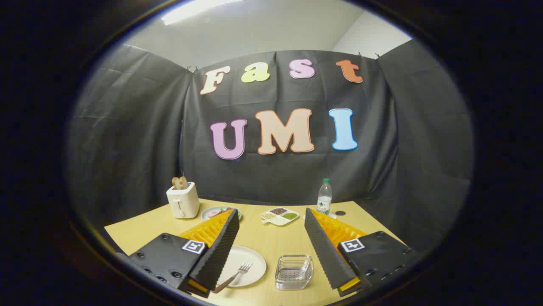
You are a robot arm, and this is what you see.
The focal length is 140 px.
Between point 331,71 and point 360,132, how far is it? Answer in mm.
I get 566 mm.

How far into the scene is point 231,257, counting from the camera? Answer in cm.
31.3 cm.

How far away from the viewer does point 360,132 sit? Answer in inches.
Point 360,132 sits about 30.6 in away.

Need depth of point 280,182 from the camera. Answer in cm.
It's 90.4 cm away.

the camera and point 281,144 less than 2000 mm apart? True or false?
true

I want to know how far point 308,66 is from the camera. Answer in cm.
I'd estimate 81.1 cm.

